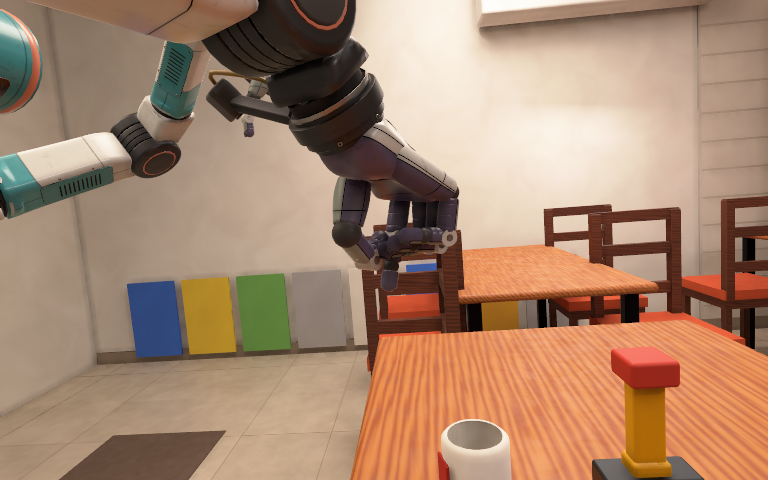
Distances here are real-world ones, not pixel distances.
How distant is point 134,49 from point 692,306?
172.87 inches

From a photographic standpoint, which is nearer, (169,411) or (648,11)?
(169,411)

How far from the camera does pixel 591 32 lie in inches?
116.77

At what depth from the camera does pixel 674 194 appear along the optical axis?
3041 millimetres

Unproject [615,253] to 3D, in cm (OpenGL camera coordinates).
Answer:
(103.9, -6.1, -196.7)

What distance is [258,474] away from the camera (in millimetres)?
1845

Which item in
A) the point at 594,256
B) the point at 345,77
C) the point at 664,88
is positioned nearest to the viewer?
the point at 345,77

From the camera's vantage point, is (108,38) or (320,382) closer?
(320,382)

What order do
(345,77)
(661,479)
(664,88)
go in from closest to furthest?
(345,77) → (661,479) → (664,88)

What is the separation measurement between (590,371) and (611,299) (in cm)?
162.6

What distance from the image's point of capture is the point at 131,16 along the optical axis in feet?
0.65

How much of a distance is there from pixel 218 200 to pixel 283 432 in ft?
5.86

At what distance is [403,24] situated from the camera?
303.0 centimetres

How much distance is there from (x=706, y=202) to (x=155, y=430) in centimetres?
371.2

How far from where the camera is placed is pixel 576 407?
0.72 metres

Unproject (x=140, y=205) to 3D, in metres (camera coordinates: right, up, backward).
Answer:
(-1.815, 0.257, -3.267)

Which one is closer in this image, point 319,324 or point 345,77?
point 345,77

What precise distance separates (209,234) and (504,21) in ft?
8.39

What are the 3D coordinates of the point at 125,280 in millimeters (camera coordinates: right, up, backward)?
(-1966, -308, -3333)

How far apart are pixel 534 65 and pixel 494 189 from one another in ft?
2.89

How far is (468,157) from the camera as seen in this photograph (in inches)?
121.87

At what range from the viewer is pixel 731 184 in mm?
2999

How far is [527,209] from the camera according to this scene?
310.9 cm
